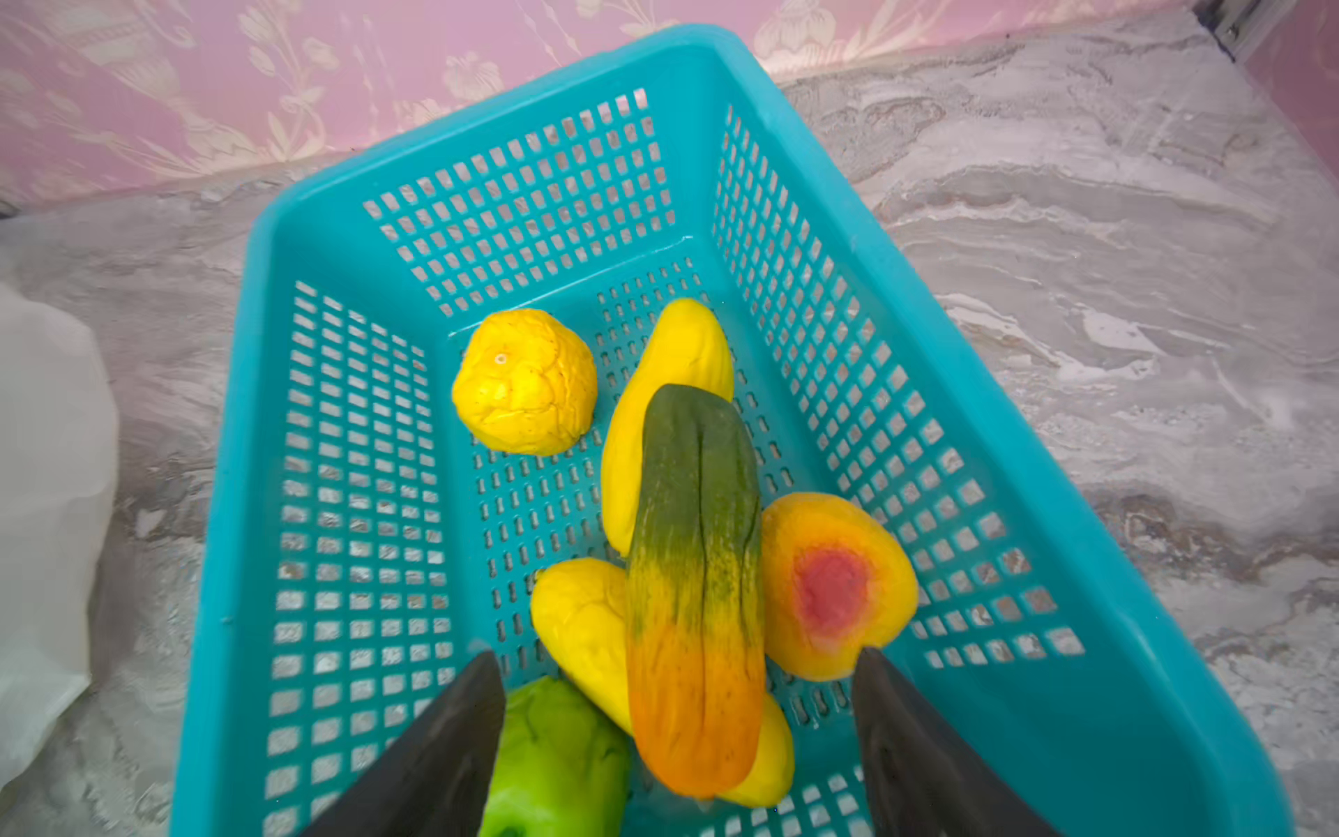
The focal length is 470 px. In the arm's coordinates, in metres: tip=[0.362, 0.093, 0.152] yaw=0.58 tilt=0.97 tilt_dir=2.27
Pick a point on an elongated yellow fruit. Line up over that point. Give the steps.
Elongated yellow fruit: at (674, 356)
Where the gripper would land: (705, 683)
Gap right in the image ≈ -0.016 m
Gap up in the image ≈ 0.138 m
Image right, in the arm's axes = (cos(yaw), sin(yaw)) = (cos(0.58), sin(0.58)) = (0.836, 0.548)
Image up, in the arm's axes = (-sin(yaw), cos(yaw)) = (-0.548, 0.836)
Move = gap right × image right + gap up × image up = -0.016 × (0.836, 0.548) + 0.138 × (-0.548, 0.836) = (-0.089, 0.107) m
Target = tip + move = (0.362, 0.093) + (-0.089, 0.107) = (0.273, 0.200) m
Distance to move = √((-0.089)² + 0.107²) = 0.139 m
Lined up before the move (within 0.02 m)? 0.139 ≥ 0.02, so no
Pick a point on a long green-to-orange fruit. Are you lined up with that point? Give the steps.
Long green-to-orange fruit: at (692, 579)
Where the gripper would land: (705, 683)
Gap right in the image ≈ -0.003 m
Gap up in the image ≈ 0.028 m
Image right, in the arm's axes = (cos(yaw), sin(yaw)) = (cos(0.58), sin(0.58)) = (0.836, 0.548)
Image up, in the arm's axes = (-sin(yaw), cos(yaw)) = (-0.548, 0.836)
Move = gap right × image right + gap up × image up = -0.003 × (0.836, 0.548) + 0.028 × (-0.548, 0.836) = (-0.018, 0.022) m
Target = tip + move = (0.362, 0.093) + (-0.018, 0.022) = (0.344, 0.115) m
Distance to move = √((-0.018)² + 0.022²) = 0.028 m
Lined up (within 0.02 m)? 0.028 ≥ 0.02, so no
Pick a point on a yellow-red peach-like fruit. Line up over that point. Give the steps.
Yellow-red peach-like fruit: at (833, 579)
Where the gripper would land: (705, 683)
Gap right in the image ≈ 0.047 m
Gap up in the image ≈ 0.033 m
Image right, in the arm's axes = (cos(yaw), sin(yaw)) = (cos(0.58), sin(0.58)) = (0.836, 0.548)
Image up, in the arm's axes = (-sin(yaw), cos(yaw)) = (-0.548, 0.836)
Move = gap right × image right + gap up × image up = 0.047 × (0.836, 0.548) + 0.033 × (-0.548, 0.836) = (0.021, 0.053) m
Target = tip + move = (0.362, 0.093) + (0.021, 0.053) = (0.383, 0.146) m
Distance to move = √(0.021² + 0.053²) = 0.057 m
Lined up before the move (within 0.02 m)? 0.057 ≥ 0.02, so no
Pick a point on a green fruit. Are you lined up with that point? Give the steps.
Green fruit: at (557, 754)
Where the gripper would land: (705, 683)
Gap right in the image ≈ -0.055 m
Gap up in the image ≈ -0.022 m
Image right, in the arm's axes = (cos(yaw), sin(yaw)) = (cos(0.58), sin(0.58)) = (0.836, 0.548)
Image up, in the arm's axes = (-sin(yaw), cos(yaw)) = (-0.548, 0.836)
Move = gap right × image right + gap up × image up = -0.055 × (0.836, 0.548) + (-0.022) × (-0.548, 0.836) = (-0.034, -0.049) m
Target = tip + move = (0.362, 0.093) + (-0.034, -0.049) = (0.328, 0.044) m
Distance to move = √((-0.034)² + (-0.049)²) = 0.060 m
Lined up (within 0.02 m)? 0.060 ≥ 0.02, so no
